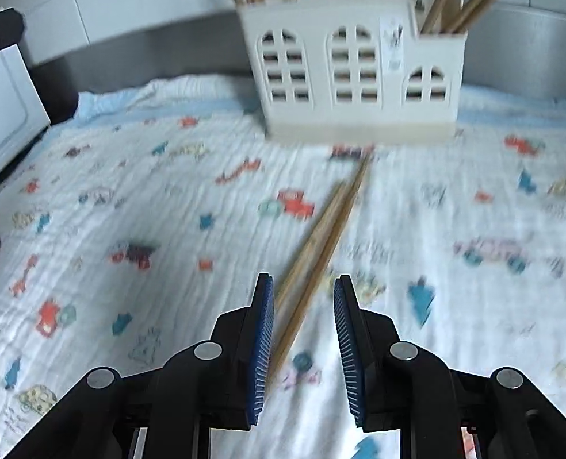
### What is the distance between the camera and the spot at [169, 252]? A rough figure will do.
27 cm.

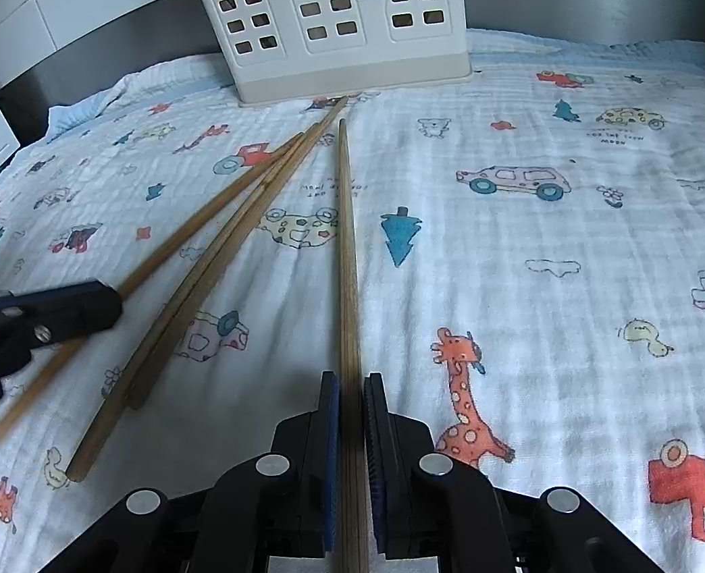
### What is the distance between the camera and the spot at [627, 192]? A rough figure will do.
17 cm.

